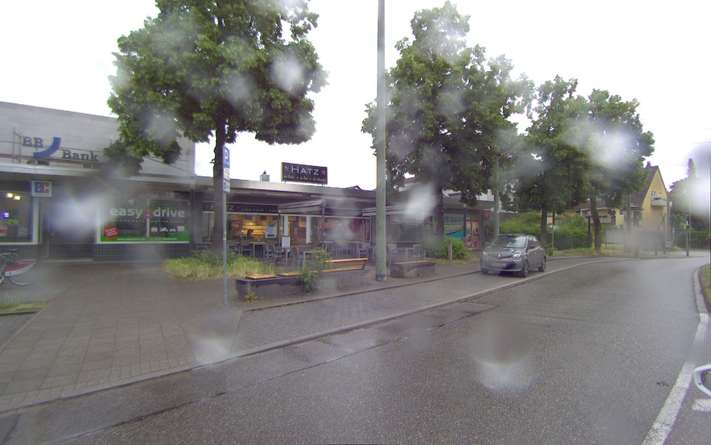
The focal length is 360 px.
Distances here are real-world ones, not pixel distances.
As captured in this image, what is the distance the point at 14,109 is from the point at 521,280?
20.4m

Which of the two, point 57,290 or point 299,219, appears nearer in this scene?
point 57,290

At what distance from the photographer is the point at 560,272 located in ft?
45.1

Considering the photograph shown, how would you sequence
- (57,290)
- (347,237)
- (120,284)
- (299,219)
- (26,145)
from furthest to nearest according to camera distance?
(299,219) > (347,237) > (26,145) > (120,284) > (57,290)

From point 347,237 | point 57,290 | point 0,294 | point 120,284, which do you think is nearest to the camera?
point 0,294

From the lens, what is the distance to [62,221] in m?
17.0

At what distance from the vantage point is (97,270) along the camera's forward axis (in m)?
12.6

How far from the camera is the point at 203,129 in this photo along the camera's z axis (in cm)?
1130

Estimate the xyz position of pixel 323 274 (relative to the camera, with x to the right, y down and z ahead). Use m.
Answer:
(-0.90, 1.23, 9.50)

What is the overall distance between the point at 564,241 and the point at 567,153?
50.7 feet

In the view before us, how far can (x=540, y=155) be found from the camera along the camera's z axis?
23071 millimetres

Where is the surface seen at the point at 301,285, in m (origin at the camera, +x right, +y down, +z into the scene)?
(-1.42, 1.44, 9.08)

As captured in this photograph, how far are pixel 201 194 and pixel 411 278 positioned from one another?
1248 centimetres

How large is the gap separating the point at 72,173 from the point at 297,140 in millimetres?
9549

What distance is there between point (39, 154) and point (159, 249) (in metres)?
5.81

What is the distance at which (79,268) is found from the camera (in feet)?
42.3

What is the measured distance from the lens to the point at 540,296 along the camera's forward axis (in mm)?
9053

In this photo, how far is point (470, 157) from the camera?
64.5 feet

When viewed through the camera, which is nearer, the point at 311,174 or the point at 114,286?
the point at 114,286

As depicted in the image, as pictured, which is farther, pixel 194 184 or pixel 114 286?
pixel 194 184

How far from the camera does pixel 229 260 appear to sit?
44.0 feet

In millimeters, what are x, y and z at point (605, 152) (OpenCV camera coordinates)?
(18602, -5267, 27394)

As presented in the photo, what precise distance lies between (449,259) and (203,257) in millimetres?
10789
